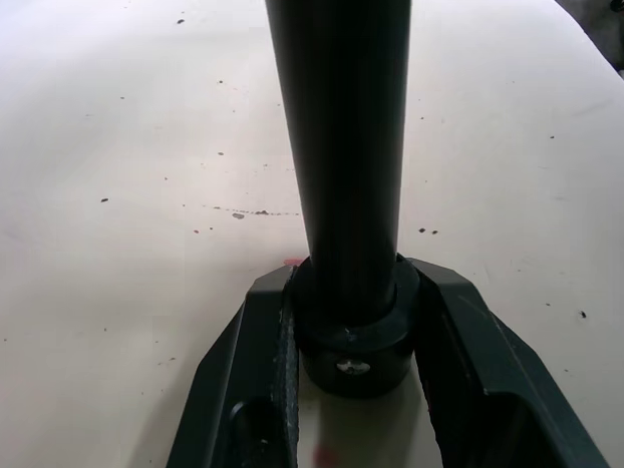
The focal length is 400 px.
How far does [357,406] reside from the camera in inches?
3.54

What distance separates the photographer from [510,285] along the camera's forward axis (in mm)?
113

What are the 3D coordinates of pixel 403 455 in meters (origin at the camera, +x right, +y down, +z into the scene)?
(0.020, 0.048, 0.084)

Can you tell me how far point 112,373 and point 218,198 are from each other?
67 mm

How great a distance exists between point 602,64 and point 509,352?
21.3cm

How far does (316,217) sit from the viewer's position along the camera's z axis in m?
0.065

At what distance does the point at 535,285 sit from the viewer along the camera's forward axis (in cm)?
11.3

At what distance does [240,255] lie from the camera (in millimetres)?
126

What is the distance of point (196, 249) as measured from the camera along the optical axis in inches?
5.07

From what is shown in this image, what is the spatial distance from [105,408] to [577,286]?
0.131 meters

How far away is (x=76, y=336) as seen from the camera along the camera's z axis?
0.357 ft

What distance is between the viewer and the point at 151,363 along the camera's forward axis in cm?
10.2

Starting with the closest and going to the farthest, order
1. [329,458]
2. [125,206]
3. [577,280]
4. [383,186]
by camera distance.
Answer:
[383,186], [329,458], [577,280], [125,206]

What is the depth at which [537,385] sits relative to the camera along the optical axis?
60mm

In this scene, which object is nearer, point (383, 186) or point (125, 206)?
point (383, 186)

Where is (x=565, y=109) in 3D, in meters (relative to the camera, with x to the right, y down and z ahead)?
(0.114, -0.056, 0.176)

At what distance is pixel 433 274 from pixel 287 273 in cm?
3.0

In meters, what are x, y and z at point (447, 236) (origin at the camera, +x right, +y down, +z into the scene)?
(0.044, 0.001, 0.127)

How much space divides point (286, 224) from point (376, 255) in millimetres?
70

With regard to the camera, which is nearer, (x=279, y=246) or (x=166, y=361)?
(x=166, y=361)

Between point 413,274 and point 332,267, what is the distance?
0.070 feet

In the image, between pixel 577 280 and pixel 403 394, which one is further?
pixel 577 280

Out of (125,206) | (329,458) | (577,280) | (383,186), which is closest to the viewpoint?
(383,186)
